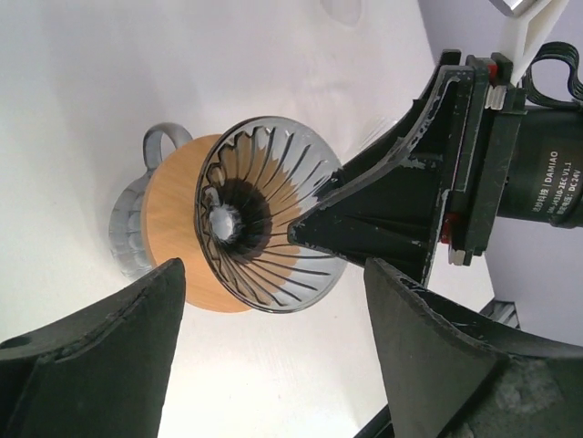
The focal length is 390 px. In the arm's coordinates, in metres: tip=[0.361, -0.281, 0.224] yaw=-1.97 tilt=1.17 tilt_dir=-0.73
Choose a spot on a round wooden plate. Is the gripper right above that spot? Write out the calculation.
Round wooden plate: at (170, 241)
Going straight down, the gripper lands at: (118, 280)
Offset right in the image ≈ 0.001 m
Offset up in the image ≈ 0.021 m
Image right, in the arm's axes = (cos(yaw), sin(yaw)) = (cos(-1.97), sin(-1.97)) = (-0.389, -0.921)
Image up, in the arm's axes = (-sin(yaw), cos(yaw)) = (0.921, -0.389)
Move = offset right × image right + offset up × image up = 0.001 × (-0.389, -0.921) + 0.021 × (0.921, -0.389) = (0.019, -0.009) m
New position = tip + move = (0.361, -0.281) + (0.019, -0.009) = (0.380, -0.290) m
Distance to move = √(0.019² + (-0.009)²) = 0.021 m
Lined up (within 0.02 m)? 0.021 ≥ 0.02, so no
